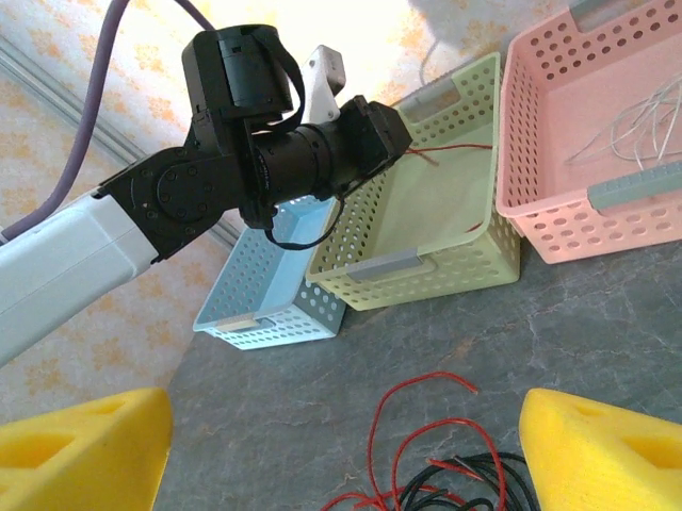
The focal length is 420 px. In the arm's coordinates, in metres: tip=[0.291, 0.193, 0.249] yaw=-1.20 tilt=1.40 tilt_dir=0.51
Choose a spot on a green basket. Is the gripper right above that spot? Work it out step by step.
Green basket: pixel (420, 234)
Going straight down, the gripper lands: below the picture
Error right in the picture ≈ -0.065 m
Error up in the picture ≈ 0.351 m
Picture right, in the arm's axes = (cos(yaw), sin(yaw)) = (cos(-1.20), sin(-1.20)) = (0.362, -0.932)
Picture up, in the arm's axes = (-sin(yaw), cos(yaw)) = (0.932, 0.362)
Move = error right * picture right + error up * picture up = -0.065 * (0.362, -0.932) + 0.351 * (0.932, 0.362) = (0.304, 0.188) m
New position = tip + move = (0.291, 0.193) + (0.304, 0.188) = (0.595, 0.381) m
Length of the move = sqrt(0.304^2 + 0.188^2) = 0.357 m
Lined up (within 0.02 m)? 0.357 >= 0.02, so no
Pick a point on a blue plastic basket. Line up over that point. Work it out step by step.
Blue plastic basket: pixel (292, 313)
Going straight down, the gripper lands: below the picture
Error right in the picture ≈ -0.204 m
Error up in the picture ≈ 0.261 m
Picture right, in the arm's axes = (cos(yaw), sin(yaw)) = (cos(-1.20), sin(-1.20)) = (0.362, -0.932)
Picture up, in the arm's axes = (-sin(yaw), cos(yaw)) = (0.932, 0.362)
Move = error right * picture right + error up * picture up = -0.204 * (0.362, -0.932) + 0.261 * (0.932, 0.362) = (0.169, 0.285) m
New position = tip + move = (0.291, 0.193) + (0.169, 0.285) = (0.460, 0.478) m
Length of the move = sqrt(0.169^2 + 0.285^2) = 0.331 m
Lined up before moving (within 0.02 m)? 0.331 >= 0.02, so no
